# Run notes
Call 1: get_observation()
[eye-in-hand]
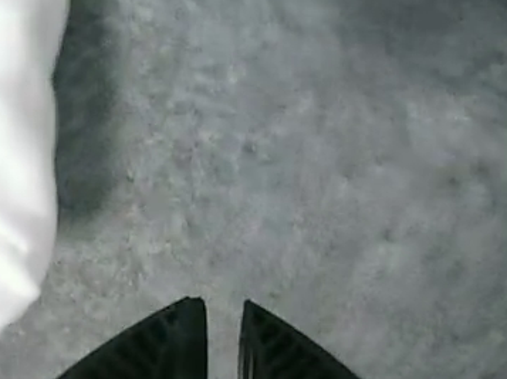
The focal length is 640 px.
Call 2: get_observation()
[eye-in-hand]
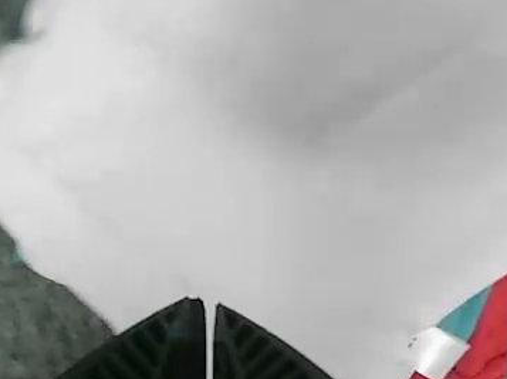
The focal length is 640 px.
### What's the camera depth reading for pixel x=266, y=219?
17.8 cm, roughly.

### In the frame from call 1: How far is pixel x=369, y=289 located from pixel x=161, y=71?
approx 9.9 cm

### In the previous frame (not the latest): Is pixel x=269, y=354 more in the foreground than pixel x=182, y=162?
Yes

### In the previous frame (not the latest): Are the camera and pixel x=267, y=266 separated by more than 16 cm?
Yes

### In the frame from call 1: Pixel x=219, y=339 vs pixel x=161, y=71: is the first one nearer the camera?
No

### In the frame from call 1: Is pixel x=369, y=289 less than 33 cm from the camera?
Yes

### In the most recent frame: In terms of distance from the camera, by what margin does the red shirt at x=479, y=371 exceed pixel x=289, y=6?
Roughly 3.4 cm.

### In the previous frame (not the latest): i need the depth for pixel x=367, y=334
Close to 22.2 cm.

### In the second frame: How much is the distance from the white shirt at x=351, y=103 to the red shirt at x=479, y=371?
Roughly 9.9 cm.

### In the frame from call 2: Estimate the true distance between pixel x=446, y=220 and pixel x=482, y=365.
They're about 6.4 cm apart.

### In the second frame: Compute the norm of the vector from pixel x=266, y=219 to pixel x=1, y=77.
About 8.7 cm, straight-line.

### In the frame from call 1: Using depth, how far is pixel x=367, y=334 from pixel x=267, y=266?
It's about 4.4 cm.

